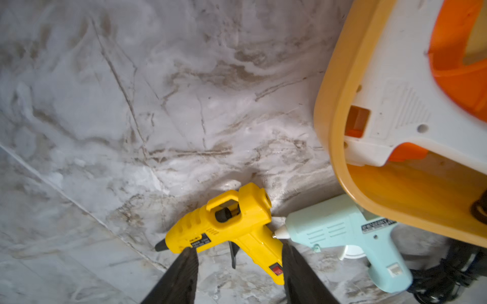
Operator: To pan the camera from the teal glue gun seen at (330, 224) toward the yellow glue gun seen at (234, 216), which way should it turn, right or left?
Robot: left
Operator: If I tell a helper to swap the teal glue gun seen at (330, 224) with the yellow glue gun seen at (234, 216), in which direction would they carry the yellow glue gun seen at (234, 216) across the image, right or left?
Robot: right
